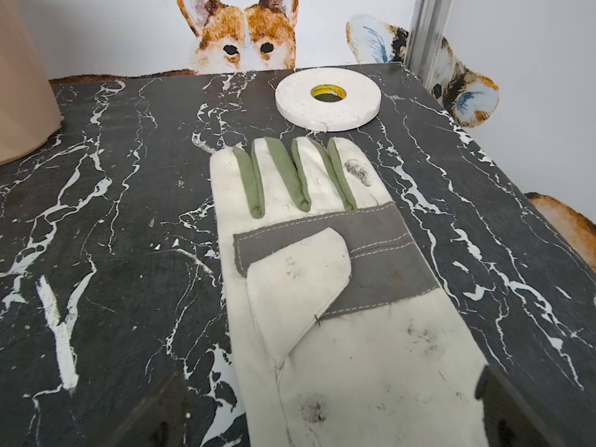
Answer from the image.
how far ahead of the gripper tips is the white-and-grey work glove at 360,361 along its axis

55 millimeters

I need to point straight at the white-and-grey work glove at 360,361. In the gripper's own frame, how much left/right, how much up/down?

Right: 14 millimeters and down: 58 millimeters

